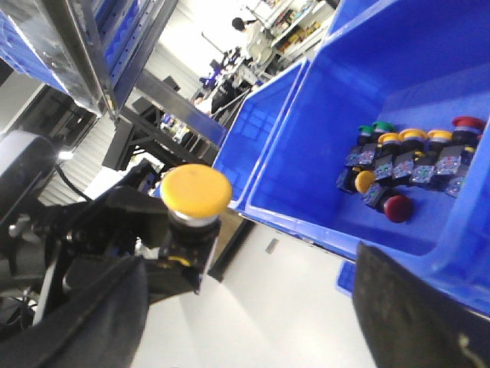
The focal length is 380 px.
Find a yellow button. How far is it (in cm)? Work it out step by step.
Pixel: (196, 191)
Edges: (161, 191), (231, 191)
Size in pixels = 231 - 161 = 70 px
Actual size ~ 3.6 cm
Distance = focal length * actual size / size in pixels = 380 * 3.6 / 70 = 19.5 cm
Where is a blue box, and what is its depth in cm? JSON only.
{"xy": [407, 65], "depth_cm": 58.8}
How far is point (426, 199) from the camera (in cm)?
49.9
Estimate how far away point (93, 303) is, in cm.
8.5
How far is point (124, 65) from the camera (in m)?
0.954
